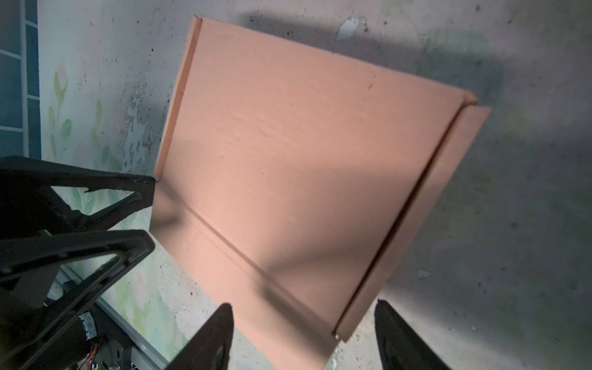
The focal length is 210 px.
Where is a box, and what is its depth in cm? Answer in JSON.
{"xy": [313, 147], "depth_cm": 9.4}
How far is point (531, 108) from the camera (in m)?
0.09
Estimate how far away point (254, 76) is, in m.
0.11
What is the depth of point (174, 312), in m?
0.22
